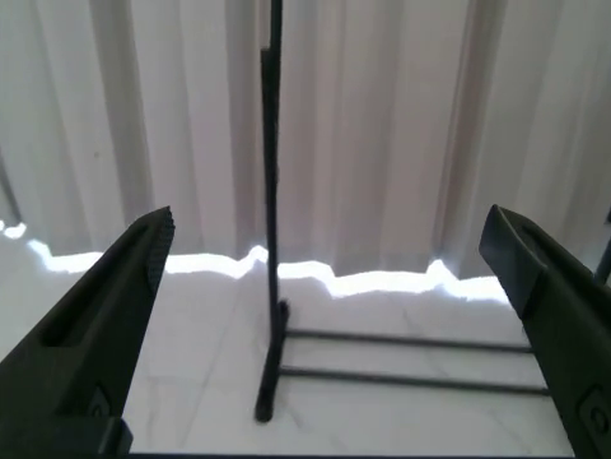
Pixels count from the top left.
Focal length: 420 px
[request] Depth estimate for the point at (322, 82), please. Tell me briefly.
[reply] About 120.1 cm from the camera.
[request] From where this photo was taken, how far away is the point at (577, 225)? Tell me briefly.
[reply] 133.7 cm or so.
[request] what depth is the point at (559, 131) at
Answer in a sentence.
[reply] The depth is 119.5 cm.
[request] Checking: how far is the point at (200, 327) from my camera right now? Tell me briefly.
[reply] About 112.8 cm from the camera.
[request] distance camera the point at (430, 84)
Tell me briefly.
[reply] Approximately 117.4 cm.
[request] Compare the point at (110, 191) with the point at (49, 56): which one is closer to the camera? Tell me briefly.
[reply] Should be the point at (49, 56).
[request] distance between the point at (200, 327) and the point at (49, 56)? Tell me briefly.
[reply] Estimated: 91.0 cm.
